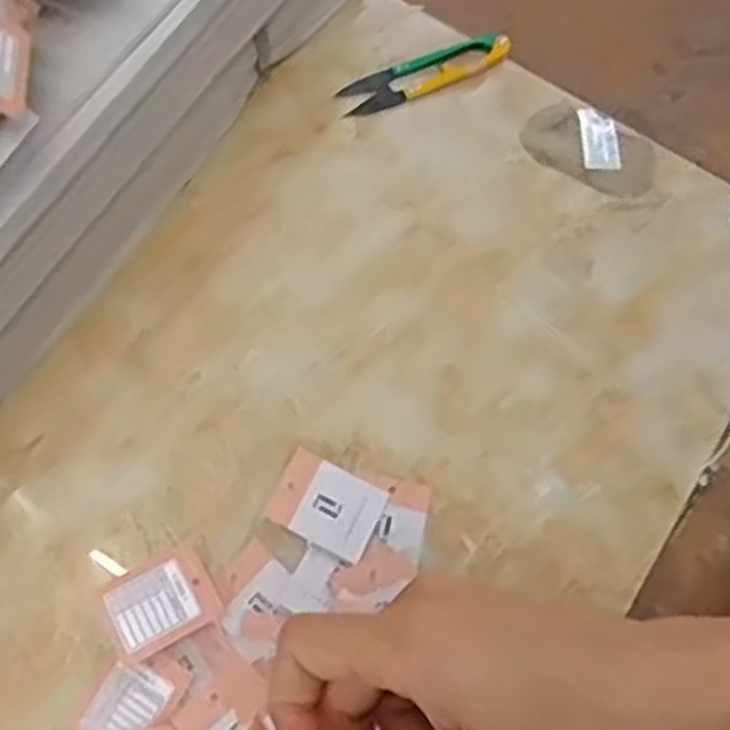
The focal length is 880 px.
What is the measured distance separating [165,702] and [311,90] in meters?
0.334

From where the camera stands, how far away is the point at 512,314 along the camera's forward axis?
1.537 ft

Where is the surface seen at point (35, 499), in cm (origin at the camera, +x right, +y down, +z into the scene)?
(-15.7, 6.4, 41.2)

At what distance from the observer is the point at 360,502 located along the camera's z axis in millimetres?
424

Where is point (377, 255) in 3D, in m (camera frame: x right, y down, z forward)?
(0.006, -0.059, 0.471)

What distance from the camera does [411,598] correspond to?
264 mm

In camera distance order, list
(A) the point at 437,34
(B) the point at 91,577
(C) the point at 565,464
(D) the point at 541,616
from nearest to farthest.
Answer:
(D) the point at 541,616 < (B) the point at 91,577 < (C) the point at 565,464 < (A) the point at 437,34

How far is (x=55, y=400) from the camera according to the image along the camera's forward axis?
16.68 inches

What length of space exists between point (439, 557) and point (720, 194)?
0.258 metres

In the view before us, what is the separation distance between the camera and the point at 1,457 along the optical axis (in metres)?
0.416

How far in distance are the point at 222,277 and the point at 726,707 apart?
304 millimetres

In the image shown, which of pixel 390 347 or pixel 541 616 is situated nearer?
pixel 541 616

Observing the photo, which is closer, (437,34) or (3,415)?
(3,415)

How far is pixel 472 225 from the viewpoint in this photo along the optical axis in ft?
1.591

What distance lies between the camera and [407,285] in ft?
1.535

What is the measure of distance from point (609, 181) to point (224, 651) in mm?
321

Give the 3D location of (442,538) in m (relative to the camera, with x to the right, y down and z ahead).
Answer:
(0.036, 0.082, 0.425)

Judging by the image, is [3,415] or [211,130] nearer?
[3,415]

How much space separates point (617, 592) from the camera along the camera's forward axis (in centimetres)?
42.9

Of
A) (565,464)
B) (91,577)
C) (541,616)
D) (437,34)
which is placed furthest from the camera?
(437,34)

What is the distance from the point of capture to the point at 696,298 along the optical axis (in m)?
0.483

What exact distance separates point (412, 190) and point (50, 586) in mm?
276

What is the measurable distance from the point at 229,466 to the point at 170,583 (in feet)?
0.202
